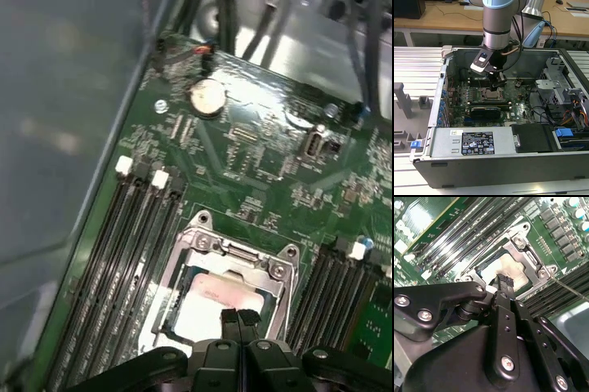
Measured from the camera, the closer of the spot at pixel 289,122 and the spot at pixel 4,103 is the spot at pixel 4,103.
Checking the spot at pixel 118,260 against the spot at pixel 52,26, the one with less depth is the spot at pixel 52,26.
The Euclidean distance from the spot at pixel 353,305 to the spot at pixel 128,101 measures 0.18m.
